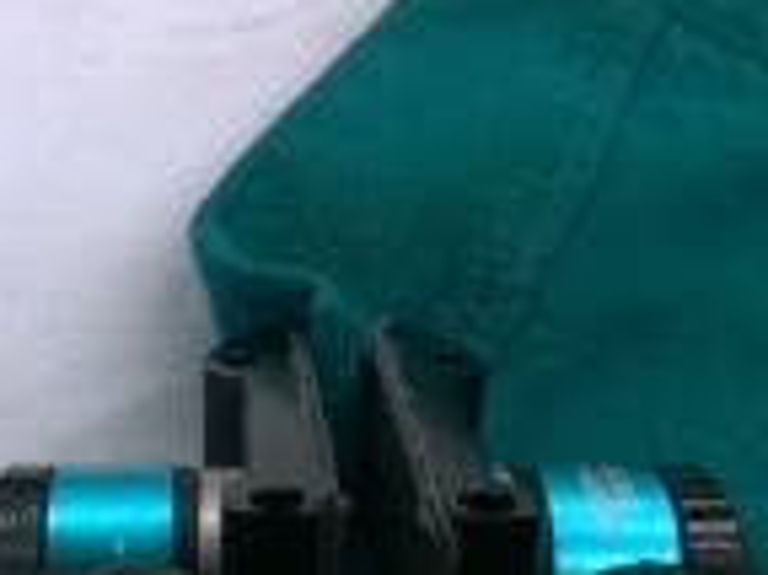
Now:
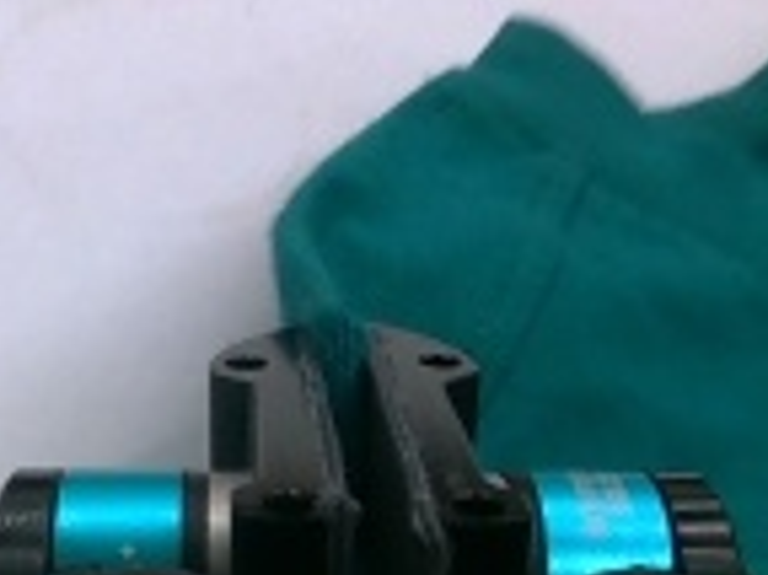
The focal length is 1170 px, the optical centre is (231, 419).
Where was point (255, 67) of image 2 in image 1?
out of view
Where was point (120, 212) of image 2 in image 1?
[130, 21]
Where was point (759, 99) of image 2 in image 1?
out of view
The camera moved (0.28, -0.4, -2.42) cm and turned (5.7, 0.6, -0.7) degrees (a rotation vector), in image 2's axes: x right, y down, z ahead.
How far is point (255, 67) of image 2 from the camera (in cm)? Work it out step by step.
Same point in image 1: out of view, so can't triangulate
Depth ≈ 19.1 cm
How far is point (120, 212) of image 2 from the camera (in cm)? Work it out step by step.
Same point in image 1: (130, 21)
Lens distortion: small
With the camera's turn undone = (130, 21) rotated by (-5.7, -0.6, 0.7) degrees = (125, 145)
Disparity in y = 145 − 212 = -67 px
Pixels from centre = 145 − 419 = -274 px
Depth = (focal length × move down − pixels from centre × move ahead) / disparity = (1170 × (-0.4) − (-274) × (-2.42)) / (-67) = (-468 − 663.08) / (-67) = -1131.08 / (-67) = 16.9 cm
